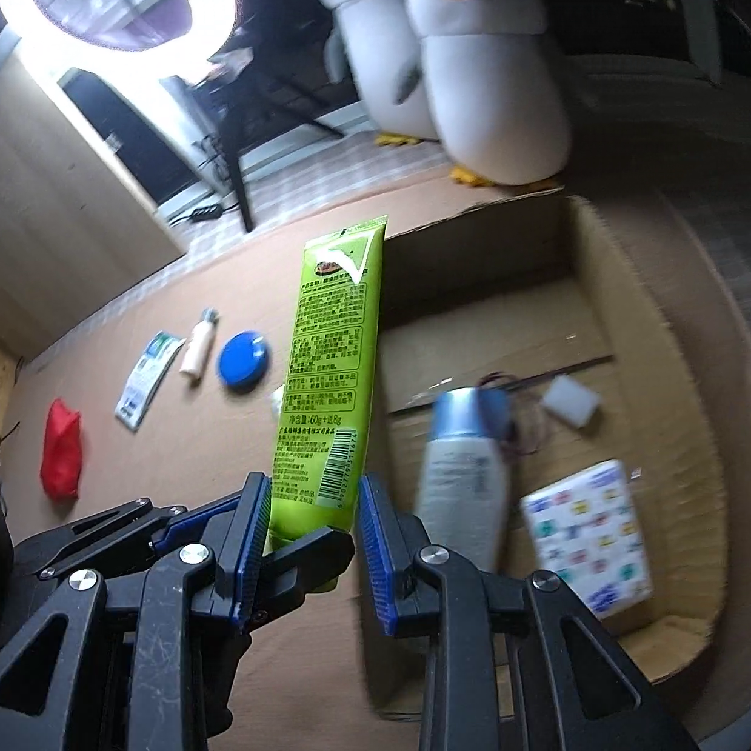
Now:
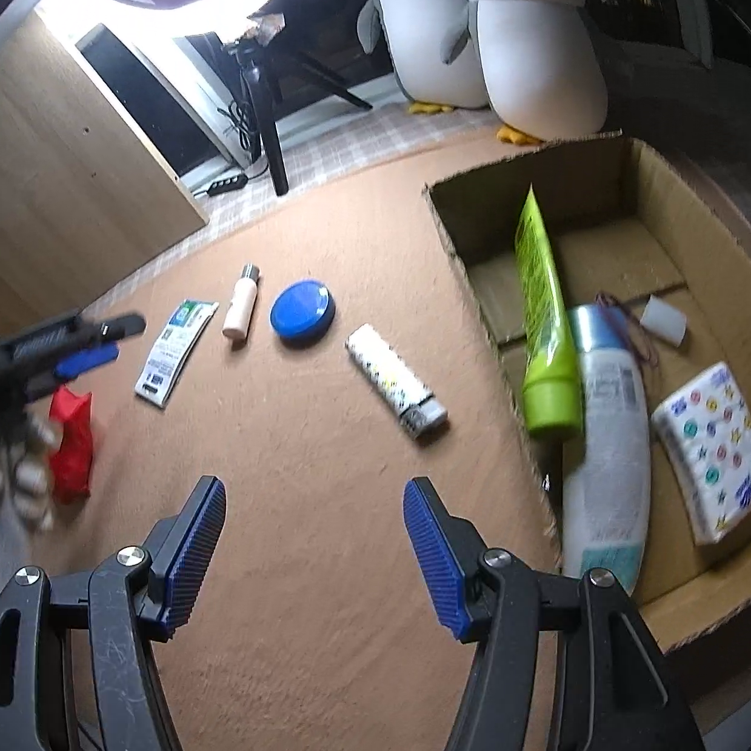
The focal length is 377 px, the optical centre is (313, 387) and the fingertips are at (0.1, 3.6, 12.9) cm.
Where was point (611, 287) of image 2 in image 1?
[520, 360]
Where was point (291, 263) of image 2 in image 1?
[245, 308]
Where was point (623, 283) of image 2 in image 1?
[537, 355]
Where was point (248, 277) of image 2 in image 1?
[206, 321]
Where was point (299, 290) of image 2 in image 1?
[241, 340]
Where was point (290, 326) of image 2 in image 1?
[230, 375]
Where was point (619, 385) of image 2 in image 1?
[470, 473]
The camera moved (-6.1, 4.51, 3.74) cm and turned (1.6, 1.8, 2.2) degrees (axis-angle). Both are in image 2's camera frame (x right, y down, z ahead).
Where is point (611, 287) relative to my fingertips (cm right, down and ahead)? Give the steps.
Same point in image 1: (520, 360)
Lens distortion: too large to triangulate
Estimated depth ≈ 17.0 cm
Right of the camera ≈ 18.3 cm
Down from the camera ≈ -6.2 cm
From the fingertips = (right, down, depth) - fingertips = (18.3, -6.2, 17.0) - (0.1, 3.6, 12.9) = (18.2, -9.8, 4.1) cm
Between the fingers? no
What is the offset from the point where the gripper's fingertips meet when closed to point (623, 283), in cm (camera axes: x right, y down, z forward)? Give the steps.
Same point in image 1: (537, 355)
Lens distortion: too large to triangulate
Estimated depth ≈ 16.6 cm
Right of the camera ≈ 19.1 cm
Down from the camera ≈ -6.4 cm
From the fingertips = (right, down, depth) - fingertips = (19.1, -6.4, 16.6) - (0.1, 3.6, 12.9) = (19.0, -10.0, 3.7) cm
Between the fingers? no
